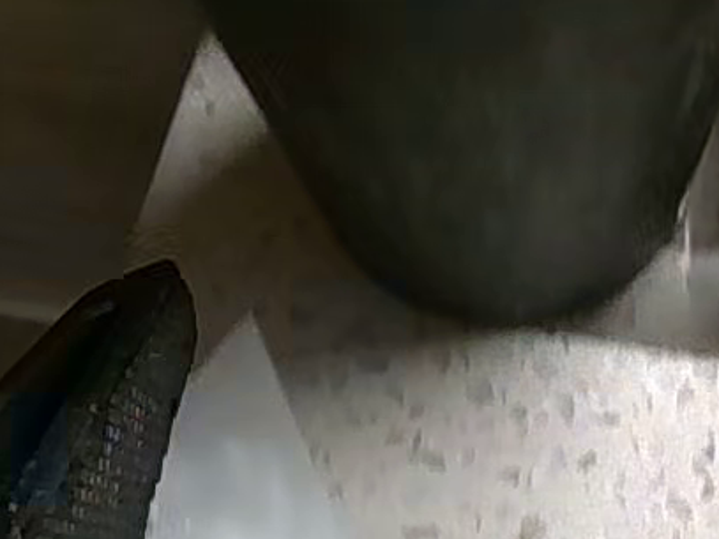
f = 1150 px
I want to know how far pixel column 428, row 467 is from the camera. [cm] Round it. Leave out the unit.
17
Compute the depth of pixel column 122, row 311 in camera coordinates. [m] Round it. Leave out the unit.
0.11
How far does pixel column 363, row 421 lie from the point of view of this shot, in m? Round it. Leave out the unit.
0.17
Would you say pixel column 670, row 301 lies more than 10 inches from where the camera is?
Nope.
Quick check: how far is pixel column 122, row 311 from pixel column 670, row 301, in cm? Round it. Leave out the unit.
9
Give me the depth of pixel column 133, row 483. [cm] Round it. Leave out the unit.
10
